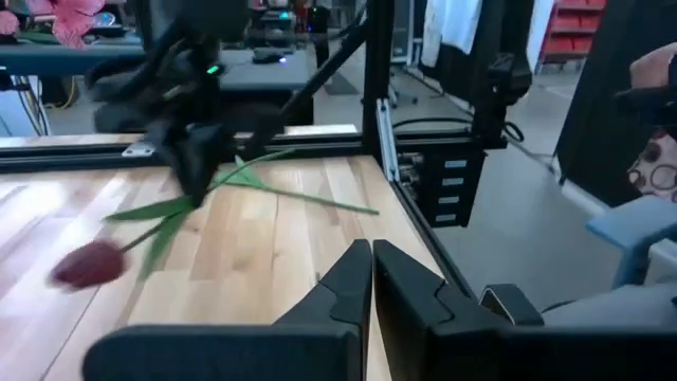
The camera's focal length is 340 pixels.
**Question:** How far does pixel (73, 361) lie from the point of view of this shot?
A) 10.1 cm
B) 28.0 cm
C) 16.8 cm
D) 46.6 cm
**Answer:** B) 28.0 cm

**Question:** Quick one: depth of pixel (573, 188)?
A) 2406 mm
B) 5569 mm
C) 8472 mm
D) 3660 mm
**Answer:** A) 2406 mm

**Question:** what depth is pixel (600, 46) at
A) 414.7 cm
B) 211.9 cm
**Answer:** B) 211.9 cm

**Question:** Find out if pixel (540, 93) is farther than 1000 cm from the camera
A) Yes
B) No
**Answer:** B) No

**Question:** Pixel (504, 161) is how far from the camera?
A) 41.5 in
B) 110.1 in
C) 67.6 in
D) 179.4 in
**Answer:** B) 110.1 in

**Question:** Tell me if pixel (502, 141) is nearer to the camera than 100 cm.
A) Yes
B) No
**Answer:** A) Yes

